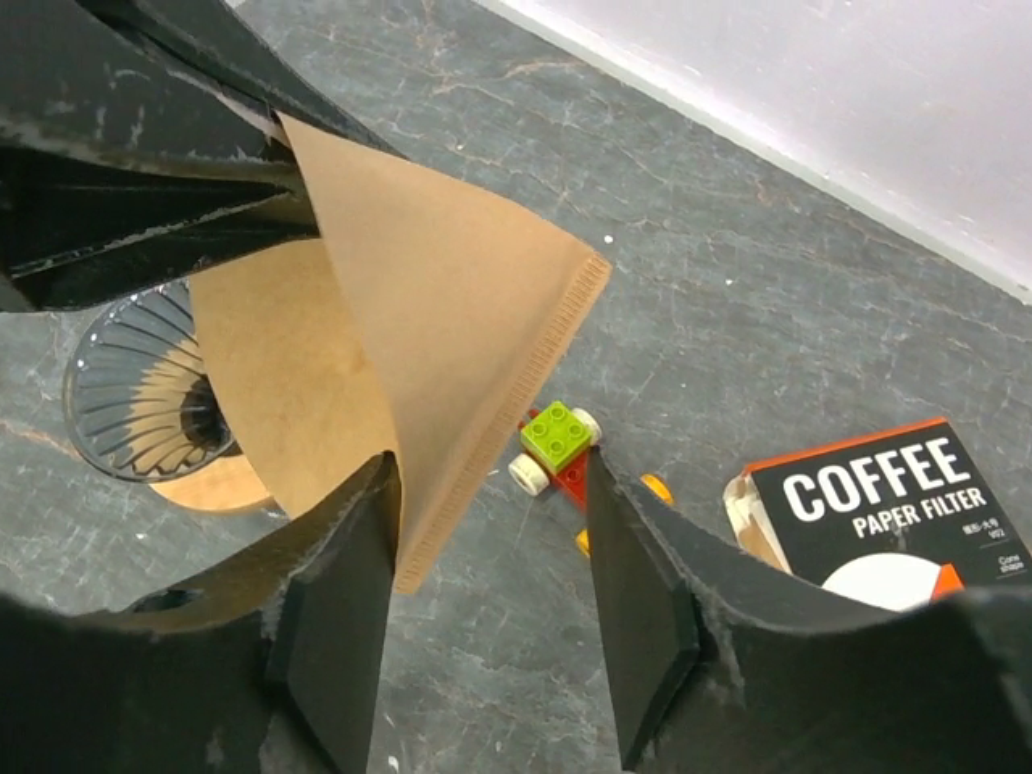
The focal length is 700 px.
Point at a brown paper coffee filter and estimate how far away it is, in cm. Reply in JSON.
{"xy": [486, 281], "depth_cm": 15.7}
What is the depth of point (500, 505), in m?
0.460
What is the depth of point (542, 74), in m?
0.633
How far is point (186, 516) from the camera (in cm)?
46.7
